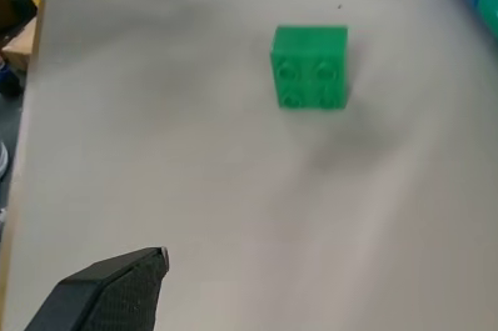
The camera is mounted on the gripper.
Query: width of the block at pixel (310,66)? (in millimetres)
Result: I'd say 32 millimetres.
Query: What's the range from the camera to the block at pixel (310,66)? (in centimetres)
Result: Its depth is about 21.3 centimetres.
